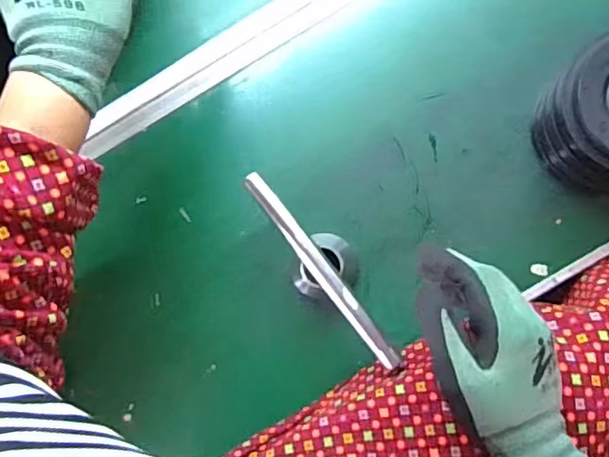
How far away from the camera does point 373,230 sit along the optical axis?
1.787 ft

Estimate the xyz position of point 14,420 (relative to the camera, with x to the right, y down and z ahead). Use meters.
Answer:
(-0.146, 0.097, 0.279)

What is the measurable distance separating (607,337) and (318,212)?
25.8 centimetres

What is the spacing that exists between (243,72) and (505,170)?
27.2 cm

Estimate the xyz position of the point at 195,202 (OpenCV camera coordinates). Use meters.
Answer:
(-0.108, -0.025, 0.550)

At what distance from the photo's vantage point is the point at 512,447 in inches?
14.70

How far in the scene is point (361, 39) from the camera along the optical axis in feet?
1.83

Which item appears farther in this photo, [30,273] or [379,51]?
[379,51]

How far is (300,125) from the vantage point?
1.818 ft

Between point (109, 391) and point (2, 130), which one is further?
point (109, 391)

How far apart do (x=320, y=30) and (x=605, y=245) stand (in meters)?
0.34

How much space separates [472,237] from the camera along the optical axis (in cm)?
53.9

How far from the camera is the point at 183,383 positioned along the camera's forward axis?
0.55 m

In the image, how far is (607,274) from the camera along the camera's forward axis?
0.50 m

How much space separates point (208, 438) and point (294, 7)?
43.7 centimetres

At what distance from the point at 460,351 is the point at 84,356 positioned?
36.4cm

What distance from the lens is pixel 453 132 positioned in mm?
544

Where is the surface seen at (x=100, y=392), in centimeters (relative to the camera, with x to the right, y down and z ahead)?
(-19.9, 16.0, 54.3)

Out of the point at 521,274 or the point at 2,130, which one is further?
the point at 521,274

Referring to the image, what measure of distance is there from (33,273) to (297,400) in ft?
0.94

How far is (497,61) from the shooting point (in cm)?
55.2
